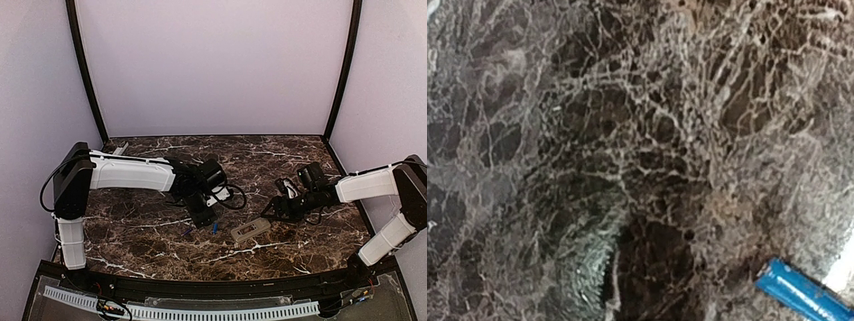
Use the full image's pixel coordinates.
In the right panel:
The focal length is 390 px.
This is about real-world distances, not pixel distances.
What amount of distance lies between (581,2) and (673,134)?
2.07 inches

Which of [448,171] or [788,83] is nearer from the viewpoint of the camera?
[788,83]

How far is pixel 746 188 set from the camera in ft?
0.368

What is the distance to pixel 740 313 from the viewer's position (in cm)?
11.6

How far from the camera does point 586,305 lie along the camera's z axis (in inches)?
4.98

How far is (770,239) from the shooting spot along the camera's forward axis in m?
0.112

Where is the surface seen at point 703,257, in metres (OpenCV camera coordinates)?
(0.020, 0.030, 0.117)

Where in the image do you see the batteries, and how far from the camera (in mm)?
(813,301), 101 mm

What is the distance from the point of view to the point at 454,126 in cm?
13.1

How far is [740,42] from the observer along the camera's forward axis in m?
0.109

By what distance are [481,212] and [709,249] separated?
82 millimetres

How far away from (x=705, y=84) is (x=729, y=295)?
66 mm

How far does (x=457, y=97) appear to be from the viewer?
5.11 inches

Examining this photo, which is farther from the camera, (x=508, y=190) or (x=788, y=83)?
(x=508, y=190)

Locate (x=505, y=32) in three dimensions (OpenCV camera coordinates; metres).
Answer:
(-0.047, -0.045, 0.124)

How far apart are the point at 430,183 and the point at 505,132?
41 mm

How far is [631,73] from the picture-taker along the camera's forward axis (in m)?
0.116
